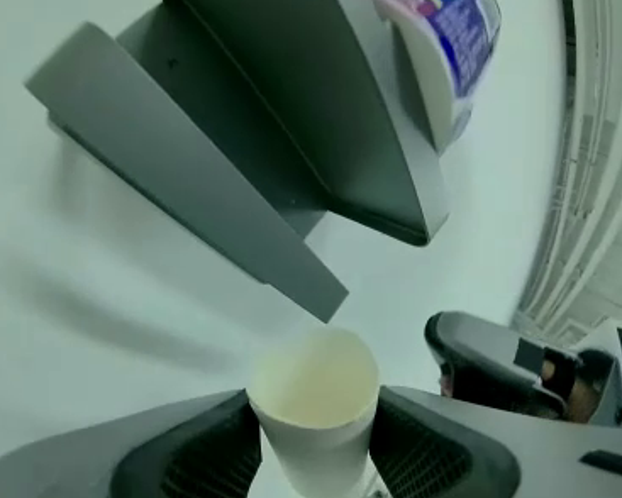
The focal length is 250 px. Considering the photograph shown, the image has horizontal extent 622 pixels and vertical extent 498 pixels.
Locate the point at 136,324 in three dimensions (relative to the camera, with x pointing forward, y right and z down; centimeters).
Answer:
(13.5, -10.8, 4.5)

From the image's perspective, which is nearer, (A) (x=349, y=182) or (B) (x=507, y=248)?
(A) (x=349, y=182)

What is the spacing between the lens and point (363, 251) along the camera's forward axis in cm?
24.6

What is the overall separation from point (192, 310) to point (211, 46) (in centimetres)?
15.5

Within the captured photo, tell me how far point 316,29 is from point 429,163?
69 mm

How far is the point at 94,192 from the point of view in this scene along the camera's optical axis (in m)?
0.102

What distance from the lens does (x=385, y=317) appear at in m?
0.329

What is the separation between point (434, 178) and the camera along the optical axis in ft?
0.360

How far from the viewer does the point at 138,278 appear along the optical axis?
5.07 inches

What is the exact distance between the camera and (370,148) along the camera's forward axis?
10.6 centimetres

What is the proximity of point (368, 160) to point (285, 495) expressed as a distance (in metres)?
0.564

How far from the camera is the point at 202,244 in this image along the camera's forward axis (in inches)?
5.83

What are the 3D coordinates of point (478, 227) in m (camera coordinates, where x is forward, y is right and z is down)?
(0.463, 0.337, -0.046)

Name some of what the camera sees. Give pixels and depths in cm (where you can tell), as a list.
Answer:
- holder (272, 121): 14.4 cm
- tube (314, 417)
- roll (441, 27)

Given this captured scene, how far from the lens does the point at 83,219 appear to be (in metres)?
0.102

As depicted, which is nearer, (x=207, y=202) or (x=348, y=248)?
(x=207, y=202)

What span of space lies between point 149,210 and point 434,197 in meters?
0.146
